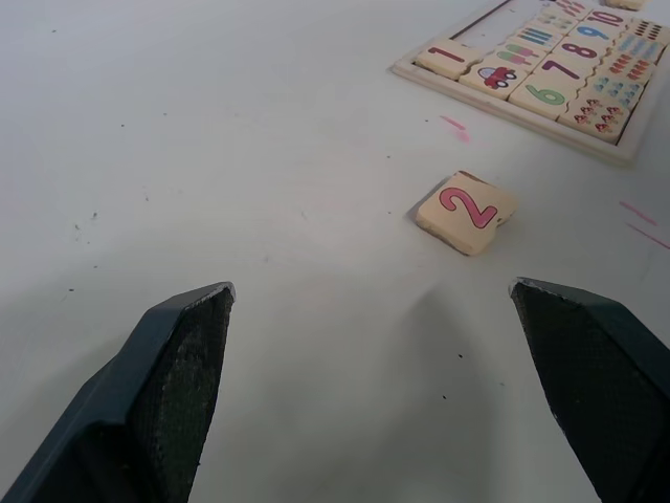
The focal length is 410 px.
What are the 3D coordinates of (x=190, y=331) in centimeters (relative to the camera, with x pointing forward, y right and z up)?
(7.4, -2.6, -1.5)

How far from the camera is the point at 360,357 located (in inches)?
4.52

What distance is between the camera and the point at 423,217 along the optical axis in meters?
0.150

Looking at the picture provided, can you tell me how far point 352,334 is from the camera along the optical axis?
0.391ft

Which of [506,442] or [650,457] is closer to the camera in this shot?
[650,457]

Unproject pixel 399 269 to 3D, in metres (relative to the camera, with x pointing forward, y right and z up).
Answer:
(0.136, 0.021, -0.006)

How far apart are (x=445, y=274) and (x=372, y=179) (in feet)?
0.165

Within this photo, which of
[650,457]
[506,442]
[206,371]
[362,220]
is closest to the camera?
[650,457]

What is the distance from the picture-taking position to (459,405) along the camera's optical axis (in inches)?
4.27

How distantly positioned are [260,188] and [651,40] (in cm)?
29.7

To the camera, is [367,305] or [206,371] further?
[367,305]

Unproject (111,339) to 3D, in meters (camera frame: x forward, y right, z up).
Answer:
(0.111, -0.061, -0.024)

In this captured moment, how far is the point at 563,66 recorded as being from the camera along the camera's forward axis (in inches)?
9.32

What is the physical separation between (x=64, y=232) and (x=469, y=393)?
0.443 ft

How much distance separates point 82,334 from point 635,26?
383mm

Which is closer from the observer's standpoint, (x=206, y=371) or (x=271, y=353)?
(x=206, y=371)

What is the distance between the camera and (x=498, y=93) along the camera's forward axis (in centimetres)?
21.1

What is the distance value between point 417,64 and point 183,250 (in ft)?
0.567

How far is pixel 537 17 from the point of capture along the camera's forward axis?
0.285m

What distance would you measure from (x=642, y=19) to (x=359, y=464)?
399 millimetres

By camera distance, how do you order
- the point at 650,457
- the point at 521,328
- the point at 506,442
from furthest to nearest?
the point at 521,328
the point at 506,442
the point at 650,457

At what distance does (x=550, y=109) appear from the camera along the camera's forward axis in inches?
8.03

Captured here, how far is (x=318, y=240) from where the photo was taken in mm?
141
